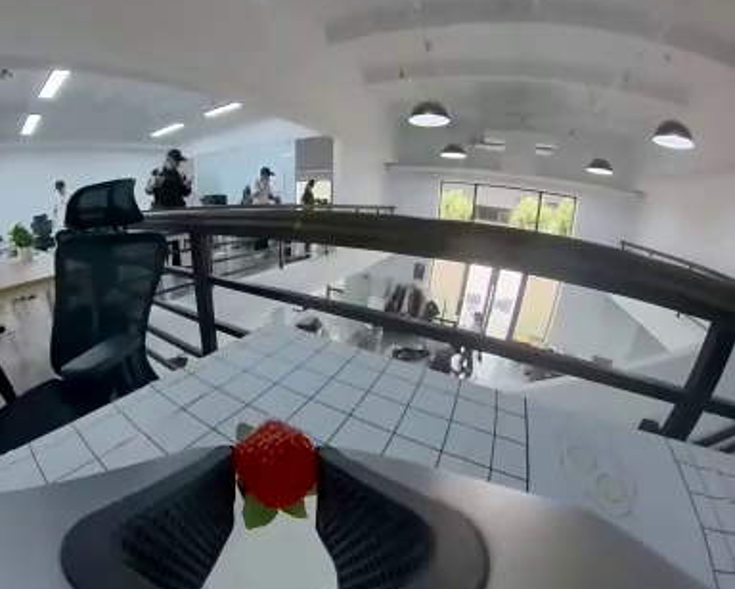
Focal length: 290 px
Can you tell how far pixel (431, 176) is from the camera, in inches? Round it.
251 in

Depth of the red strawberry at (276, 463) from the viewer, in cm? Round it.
9 cm

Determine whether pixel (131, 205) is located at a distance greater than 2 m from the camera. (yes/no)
no

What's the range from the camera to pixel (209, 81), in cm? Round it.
210 cm

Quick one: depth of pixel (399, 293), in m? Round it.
7.50 m

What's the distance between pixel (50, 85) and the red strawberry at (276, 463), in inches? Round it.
188 in

